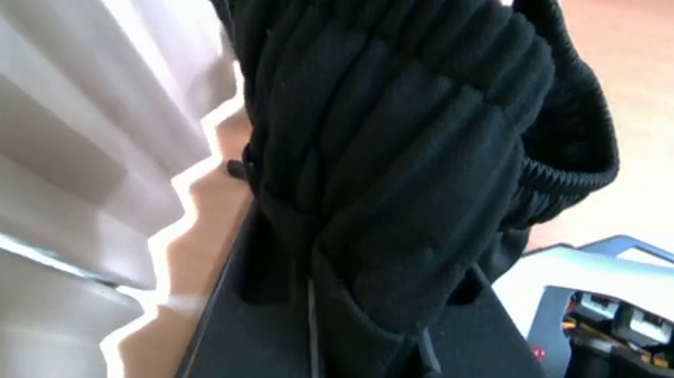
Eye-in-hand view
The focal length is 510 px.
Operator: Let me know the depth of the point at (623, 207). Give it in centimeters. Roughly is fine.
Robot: Looks like 135 centimeters.
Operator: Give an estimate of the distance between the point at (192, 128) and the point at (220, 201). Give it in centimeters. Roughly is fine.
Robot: Just about 25 centimeters.
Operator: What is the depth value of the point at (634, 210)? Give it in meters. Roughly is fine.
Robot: Around 1.34 meters.
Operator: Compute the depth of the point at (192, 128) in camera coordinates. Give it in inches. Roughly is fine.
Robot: It's roughly 49 inches from the lens.
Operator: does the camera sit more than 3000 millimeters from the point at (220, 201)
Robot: no
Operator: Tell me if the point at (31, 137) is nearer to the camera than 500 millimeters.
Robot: no
